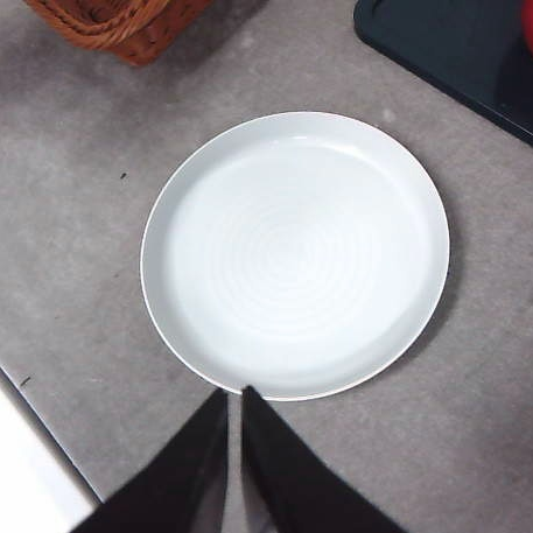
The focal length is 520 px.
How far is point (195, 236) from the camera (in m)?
0.348
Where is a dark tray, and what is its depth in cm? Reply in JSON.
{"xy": [462, 46], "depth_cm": 34.4}
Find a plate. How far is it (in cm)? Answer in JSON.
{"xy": [294, 256], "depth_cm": 32.8}
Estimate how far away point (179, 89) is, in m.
0.394
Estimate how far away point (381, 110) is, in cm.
34.8
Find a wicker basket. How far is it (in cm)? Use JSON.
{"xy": [135, 29], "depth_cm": 34.6}
